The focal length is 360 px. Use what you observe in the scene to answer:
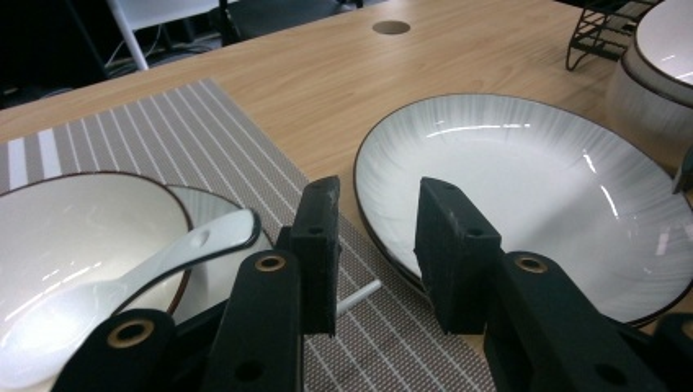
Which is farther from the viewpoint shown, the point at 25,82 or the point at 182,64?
the point at 25,82

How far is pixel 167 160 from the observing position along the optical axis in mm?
284

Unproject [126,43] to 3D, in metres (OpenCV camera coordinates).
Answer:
(-0.918, -0.643, 1.475)

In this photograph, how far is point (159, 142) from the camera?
0.301m

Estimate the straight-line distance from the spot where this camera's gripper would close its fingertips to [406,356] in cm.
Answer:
9.5

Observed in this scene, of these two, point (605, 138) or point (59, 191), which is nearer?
point (59, 191)

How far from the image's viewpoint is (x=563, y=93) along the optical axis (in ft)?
1.105

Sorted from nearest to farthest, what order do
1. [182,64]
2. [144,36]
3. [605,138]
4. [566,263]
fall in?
[566,263] < [605,138] < [182,64] < [144,36]

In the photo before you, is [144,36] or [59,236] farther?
[144,36]

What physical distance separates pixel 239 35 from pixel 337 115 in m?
0.733

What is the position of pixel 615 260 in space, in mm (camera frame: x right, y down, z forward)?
(147, 35, 191)

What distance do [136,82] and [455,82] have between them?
33.7cm

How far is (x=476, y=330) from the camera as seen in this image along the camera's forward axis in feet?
0.265

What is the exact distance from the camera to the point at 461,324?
8.1 cm

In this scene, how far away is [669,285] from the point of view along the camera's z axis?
159mm

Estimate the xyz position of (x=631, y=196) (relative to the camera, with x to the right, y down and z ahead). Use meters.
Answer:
(0.171, 0.000, 0.209)

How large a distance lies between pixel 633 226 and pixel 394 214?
0.135 metres

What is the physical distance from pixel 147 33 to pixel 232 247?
1995 mm

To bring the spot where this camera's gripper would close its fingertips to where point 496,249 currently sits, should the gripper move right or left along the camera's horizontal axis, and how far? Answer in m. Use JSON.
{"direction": "right", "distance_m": 0.021}

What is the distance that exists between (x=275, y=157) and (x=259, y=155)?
0.046ft

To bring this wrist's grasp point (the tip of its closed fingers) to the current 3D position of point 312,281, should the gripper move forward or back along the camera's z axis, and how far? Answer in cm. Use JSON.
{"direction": "back", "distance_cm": 3.4}

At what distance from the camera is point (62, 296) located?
16.2cm

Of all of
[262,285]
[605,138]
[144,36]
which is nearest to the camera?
[262,285]

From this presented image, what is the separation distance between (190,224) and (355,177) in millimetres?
93

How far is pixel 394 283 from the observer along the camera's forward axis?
7.90 inches

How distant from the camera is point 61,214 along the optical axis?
162 mm

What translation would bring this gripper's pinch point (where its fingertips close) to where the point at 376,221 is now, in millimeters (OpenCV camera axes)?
(6, 6, 72)
